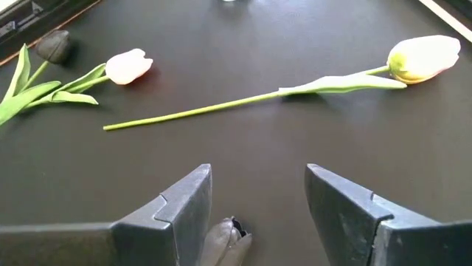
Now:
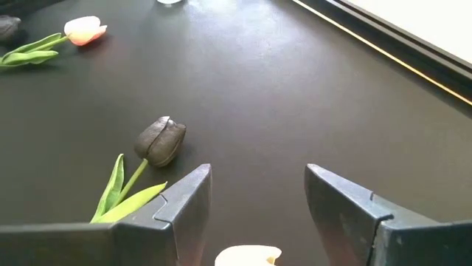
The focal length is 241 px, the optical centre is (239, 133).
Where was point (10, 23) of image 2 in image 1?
[59, 39]
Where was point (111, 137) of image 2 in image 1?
hidden
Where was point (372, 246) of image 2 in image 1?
on the gripper
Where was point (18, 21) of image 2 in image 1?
[66, 34]
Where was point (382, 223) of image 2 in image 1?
on the gripper
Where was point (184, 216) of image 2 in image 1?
on the gripper
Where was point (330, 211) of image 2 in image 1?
on the gripper
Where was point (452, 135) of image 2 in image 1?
out of view
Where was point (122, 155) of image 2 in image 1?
hidden
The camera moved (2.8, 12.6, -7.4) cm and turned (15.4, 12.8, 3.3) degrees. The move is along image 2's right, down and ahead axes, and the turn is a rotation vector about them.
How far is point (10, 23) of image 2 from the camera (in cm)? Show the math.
Same point in image 1: (59, 39)
Lens distortion: small
With the camera's turn undone = (59, 39) rotated by (-15.4, -12.8, -3.3) degrees = (-30, 109)
Disparity in y = 109 - 23 = 86 px
Pixels from centre = 109 - 133 = -24 px
Depth = (focal length * move down - pixels from centre * move ahead) / disparity = (241 * 12.6 - (-24) * (-7.4)) / 86 = (3036.6 - 177.6) / 86 = 2859 / 86 = 33.2 cm
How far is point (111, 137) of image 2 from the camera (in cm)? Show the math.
Same point in image 1: hidden, so can't triangulate
Depth by eye: about 24.5 cm
